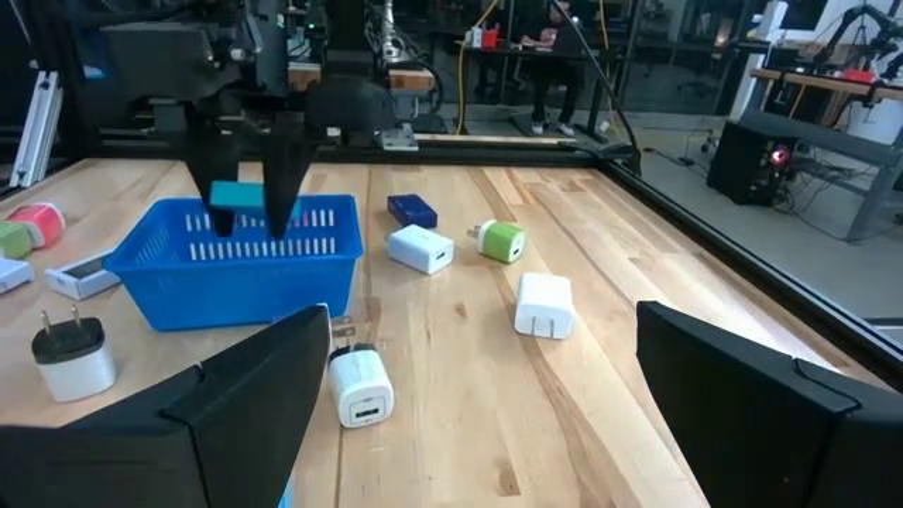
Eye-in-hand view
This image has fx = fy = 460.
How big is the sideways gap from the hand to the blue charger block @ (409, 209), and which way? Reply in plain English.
Compared with the fingertips, the blue charger block @ (409, 209) sits off to the side by 53 millimeters left.
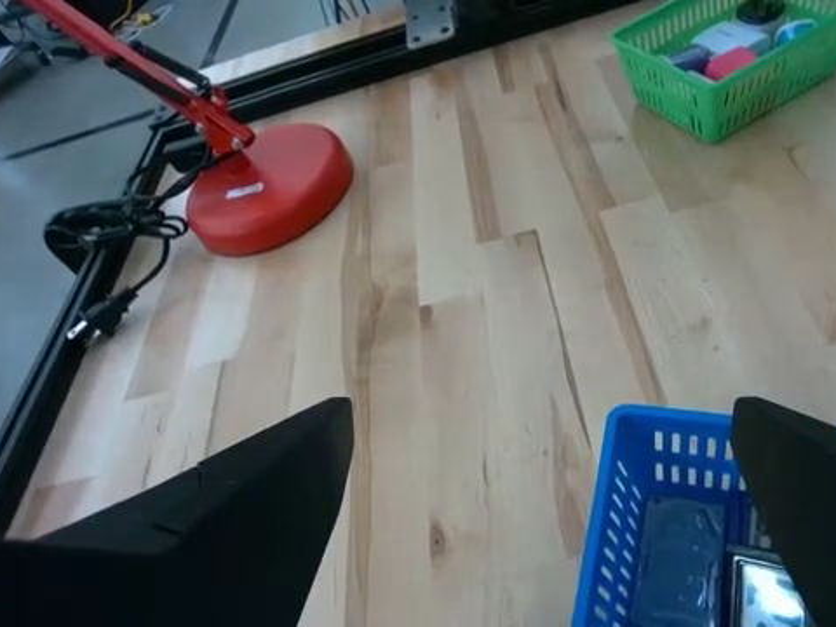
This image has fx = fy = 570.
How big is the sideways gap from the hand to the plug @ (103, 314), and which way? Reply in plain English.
Compared with the fingertips, the plug @ (103, 314) sits off to the side by 310 millimeters left.
